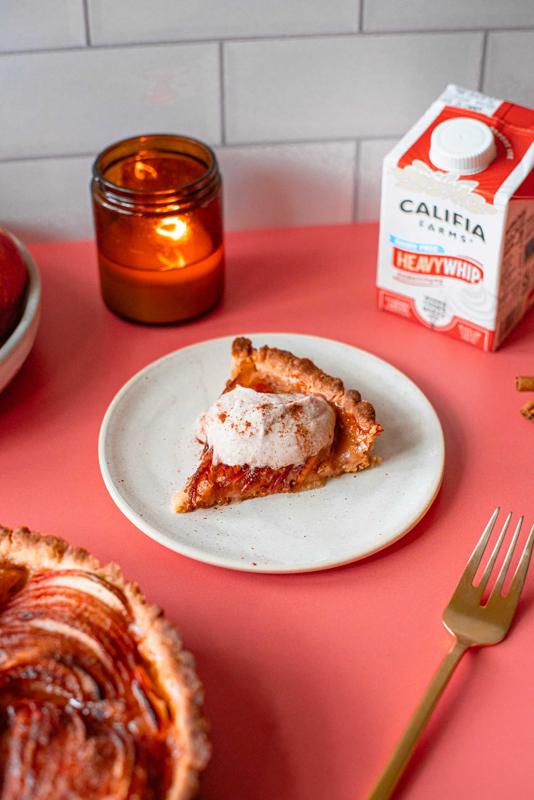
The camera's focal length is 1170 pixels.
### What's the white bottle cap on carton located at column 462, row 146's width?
~3.8 cm

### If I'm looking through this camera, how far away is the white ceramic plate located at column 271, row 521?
~61.7 cm

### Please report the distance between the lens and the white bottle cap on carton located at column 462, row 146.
~67.7 cm

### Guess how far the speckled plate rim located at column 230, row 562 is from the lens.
~59.0 cm

